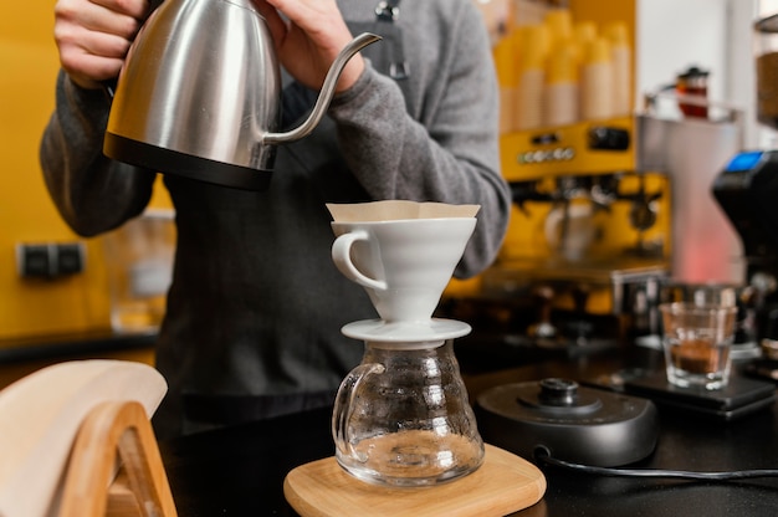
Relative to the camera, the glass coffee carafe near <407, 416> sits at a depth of eight hundred forty-six millimetres.
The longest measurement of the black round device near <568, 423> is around one hundred sixty-three millimetres.
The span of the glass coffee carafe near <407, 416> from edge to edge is one hundred sixteen millimetres.
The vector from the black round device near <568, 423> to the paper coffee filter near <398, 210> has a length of two hundred sixty-four millimetres.
